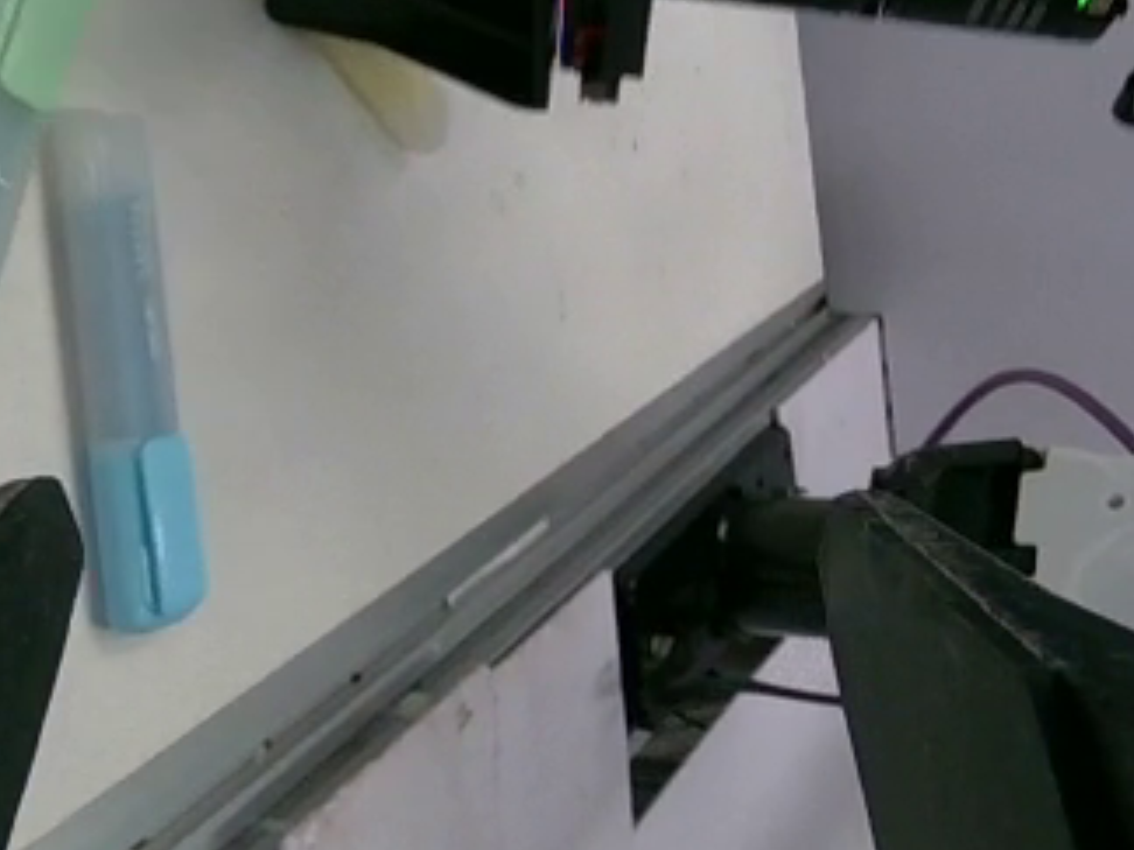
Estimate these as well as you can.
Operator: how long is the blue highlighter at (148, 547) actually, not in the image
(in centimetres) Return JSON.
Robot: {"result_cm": 11.8}
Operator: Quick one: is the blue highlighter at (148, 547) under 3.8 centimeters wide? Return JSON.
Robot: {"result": true}
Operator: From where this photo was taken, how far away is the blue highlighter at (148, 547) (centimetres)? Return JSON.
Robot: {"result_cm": 31.3}
